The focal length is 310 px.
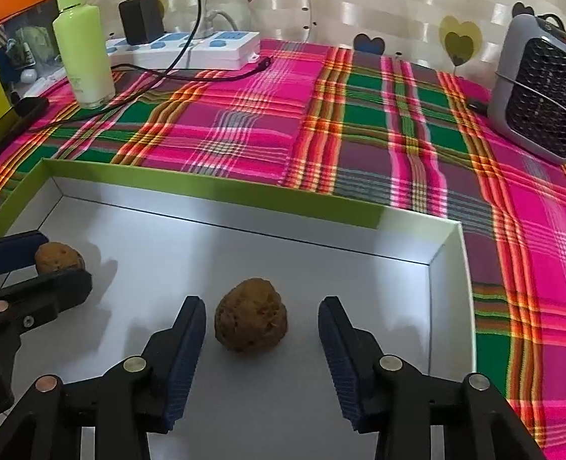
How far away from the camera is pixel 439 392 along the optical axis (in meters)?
0.069

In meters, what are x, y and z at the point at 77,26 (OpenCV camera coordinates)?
(-0.186, -0.190, 0.190)

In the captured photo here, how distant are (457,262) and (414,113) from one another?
18.9cm

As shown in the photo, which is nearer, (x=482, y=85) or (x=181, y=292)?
(x=181, y=292)

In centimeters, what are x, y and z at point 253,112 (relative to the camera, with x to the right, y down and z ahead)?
(-2.3, -9.6, 24.0)

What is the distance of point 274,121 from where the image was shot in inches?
9.11

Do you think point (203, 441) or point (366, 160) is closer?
point (203, 441)

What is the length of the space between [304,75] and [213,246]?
22.6 centimetres

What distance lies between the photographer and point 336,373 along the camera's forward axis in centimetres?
9.3

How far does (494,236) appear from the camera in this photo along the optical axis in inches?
6.50

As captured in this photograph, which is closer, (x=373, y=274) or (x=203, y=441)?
(x=203, y=441)

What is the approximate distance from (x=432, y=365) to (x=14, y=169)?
34.4 centimetres

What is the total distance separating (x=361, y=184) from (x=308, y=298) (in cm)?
8.5

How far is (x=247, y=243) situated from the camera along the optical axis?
155 mm

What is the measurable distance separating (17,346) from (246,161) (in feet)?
0.549

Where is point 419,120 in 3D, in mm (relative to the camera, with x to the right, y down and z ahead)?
(124, -97, 246)

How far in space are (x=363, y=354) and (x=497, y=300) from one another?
4.31 inches

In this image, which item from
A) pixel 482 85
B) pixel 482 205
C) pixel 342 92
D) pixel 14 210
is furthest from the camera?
pixel 482 85

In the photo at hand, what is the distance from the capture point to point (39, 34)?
12.16 inches

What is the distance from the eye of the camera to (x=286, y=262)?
0.492 feet

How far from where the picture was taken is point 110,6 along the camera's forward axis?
372 mm

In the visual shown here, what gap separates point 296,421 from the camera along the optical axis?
0.346ft

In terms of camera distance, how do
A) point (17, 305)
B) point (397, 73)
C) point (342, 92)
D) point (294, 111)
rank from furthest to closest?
point (397, 73)
point (342, 92)
point (294, 111)
point (17, 305)
